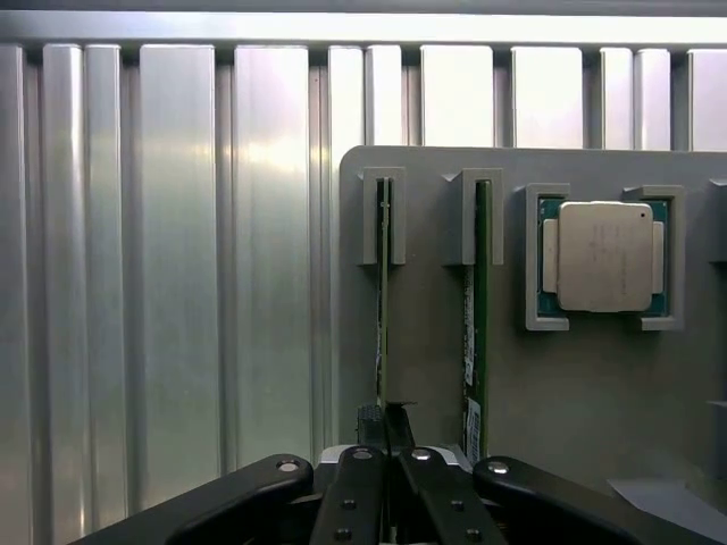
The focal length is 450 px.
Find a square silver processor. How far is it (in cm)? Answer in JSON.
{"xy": [604, 250], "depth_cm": 17.3}
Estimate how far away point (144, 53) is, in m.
0.187
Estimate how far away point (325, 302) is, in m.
0.191
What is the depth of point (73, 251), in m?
0.187
